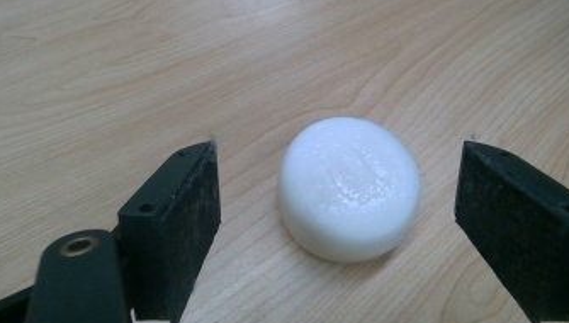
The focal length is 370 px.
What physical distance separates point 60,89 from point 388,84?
202mm

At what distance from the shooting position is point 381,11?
26.4 cm

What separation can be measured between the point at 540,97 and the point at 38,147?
0.994 feet

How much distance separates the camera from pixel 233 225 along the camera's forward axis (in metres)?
0.19

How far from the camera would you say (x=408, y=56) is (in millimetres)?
243

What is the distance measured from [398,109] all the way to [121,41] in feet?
0.61

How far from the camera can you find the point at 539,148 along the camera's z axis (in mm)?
210

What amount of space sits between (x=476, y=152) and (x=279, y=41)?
7.20 inches

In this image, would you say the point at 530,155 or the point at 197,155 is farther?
the point at 530,155

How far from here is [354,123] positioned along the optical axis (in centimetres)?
17.4

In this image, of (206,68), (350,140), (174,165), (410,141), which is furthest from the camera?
(206,68)

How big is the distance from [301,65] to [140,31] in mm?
112

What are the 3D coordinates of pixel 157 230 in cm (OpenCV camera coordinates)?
(-2.3, 1.2, 6.9)

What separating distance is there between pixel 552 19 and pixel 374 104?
0.17 metres

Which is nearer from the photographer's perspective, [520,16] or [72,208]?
[72,208]

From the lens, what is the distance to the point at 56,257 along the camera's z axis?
0.214 feet

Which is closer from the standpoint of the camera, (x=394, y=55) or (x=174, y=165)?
(x=174, y=165)

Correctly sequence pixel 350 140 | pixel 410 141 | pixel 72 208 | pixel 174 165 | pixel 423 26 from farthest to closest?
pixel 423 26
pixel 410 141
pixel 72 208
pixel 350 140
pixel 174 165

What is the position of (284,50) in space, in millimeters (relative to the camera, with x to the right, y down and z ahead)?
(0, -75, 244)

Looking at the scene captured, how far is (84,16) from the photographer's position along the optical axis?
0.26 metres

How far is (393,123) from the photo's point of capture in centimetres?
21.7

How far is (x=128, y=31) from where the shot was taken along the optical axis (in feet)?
0.82

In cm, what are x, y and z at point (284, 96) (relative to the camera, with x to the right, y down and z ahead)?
(0.0, -4.0, 22.5)
